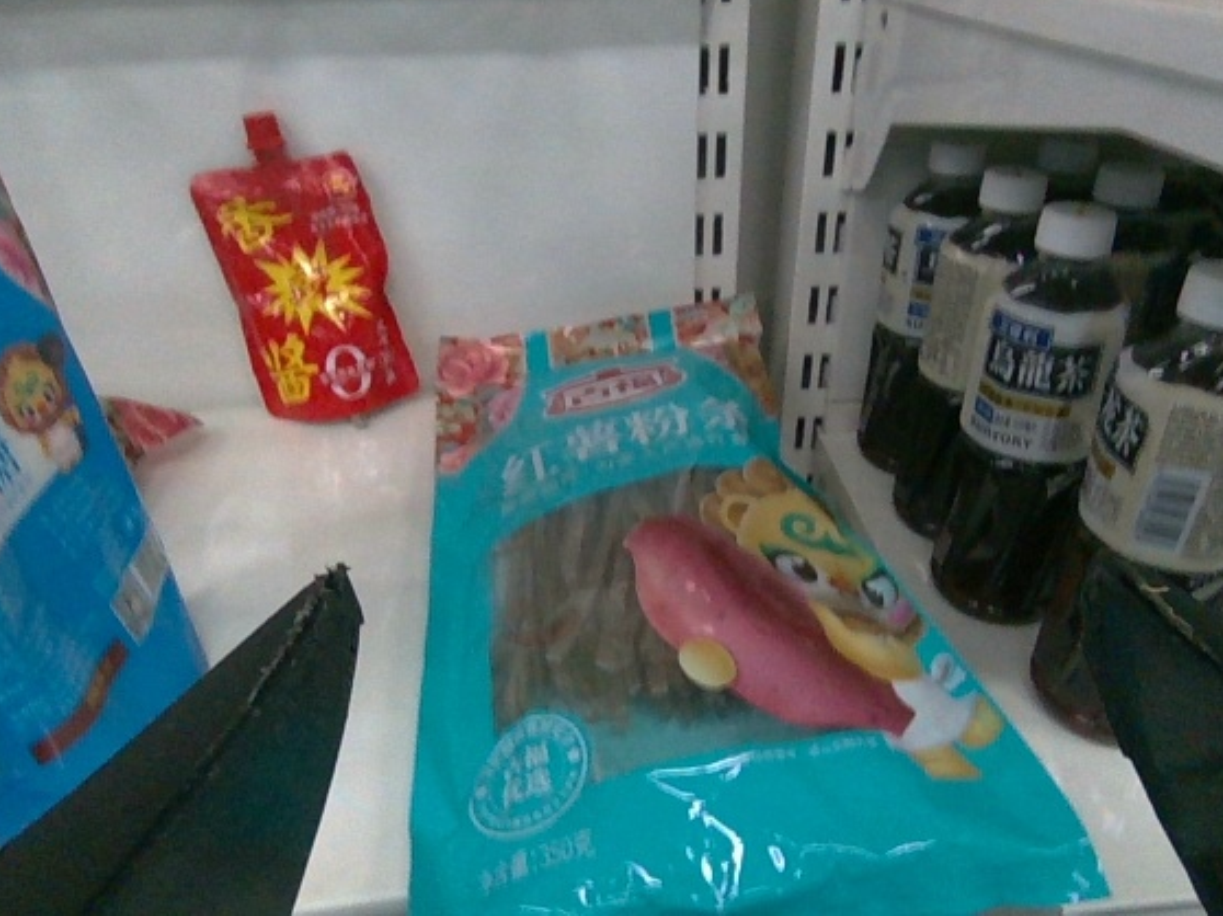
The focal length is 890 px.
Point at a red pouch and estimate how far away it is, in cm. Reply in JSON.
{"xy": [305, 292], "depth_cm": 50.2}
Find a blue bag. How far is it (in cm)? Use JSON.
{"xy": [14, 546], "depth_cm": 26.6}
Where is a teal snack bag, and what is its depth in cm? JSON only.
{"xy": [682, 678], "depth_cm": 30.0}
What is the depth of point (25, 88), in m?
0.45
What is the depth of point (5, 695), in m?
0.25
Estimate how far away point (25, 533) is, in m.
0.27
